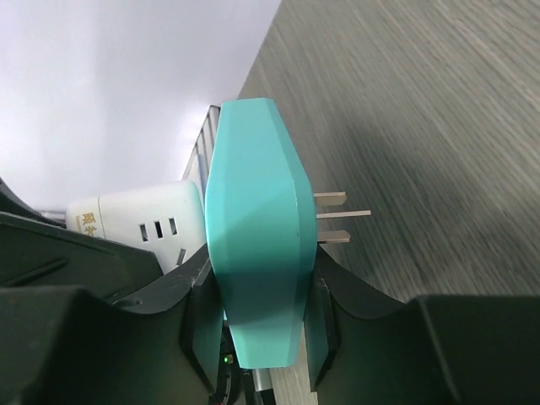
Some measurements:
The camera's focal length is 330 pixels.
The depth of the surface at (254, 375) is 268 millimetres.
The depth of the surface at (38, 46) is 332 millimetres.
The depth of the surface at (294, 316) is 115 millimetres.
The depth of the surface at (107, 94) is 394 millimetres.
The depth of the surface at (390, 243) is 157 millimetres.
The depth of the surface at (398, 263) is 152 millimetres.
